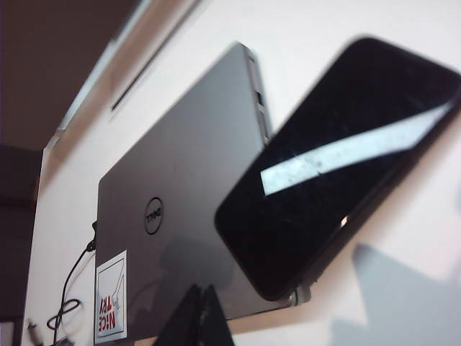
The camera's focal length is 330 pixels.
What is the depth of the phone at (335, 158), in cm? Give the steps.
Real size ≈ 16.3 cm
Opposite edges: (243, 270), (419, 58)
Size in the image = √((419 − 243)² + (270 − 58)²) = 276 px
Depth = focal length × real size ÷ size in the image = 330 × 16.3 ÷ 276 = 19.5 cm
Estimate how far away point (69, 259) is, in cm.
60.7
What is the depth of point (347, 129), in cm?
19.5
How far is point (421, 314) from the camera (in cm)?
16.3
